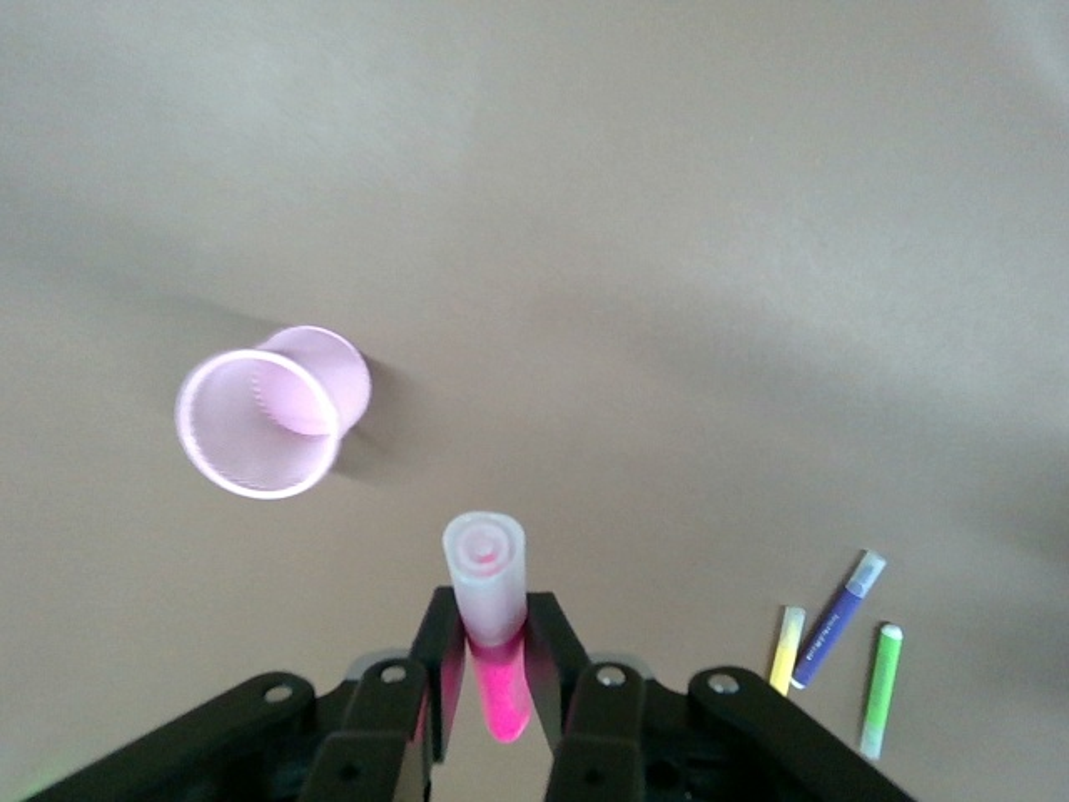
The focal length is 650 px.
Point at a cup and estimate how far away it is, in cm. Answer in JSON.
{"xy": [264, 413], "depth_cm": 46.1}
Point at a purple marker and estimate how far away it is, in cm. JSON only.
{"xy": [829, 627], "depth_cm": 52.5}
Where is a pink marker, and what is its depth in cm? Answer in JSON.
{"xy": [480, 542], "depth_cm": 12.4}
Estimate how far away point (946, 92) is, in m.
0.42
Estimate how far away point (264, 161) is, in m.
0.42
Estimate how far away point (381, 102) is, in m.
0.41
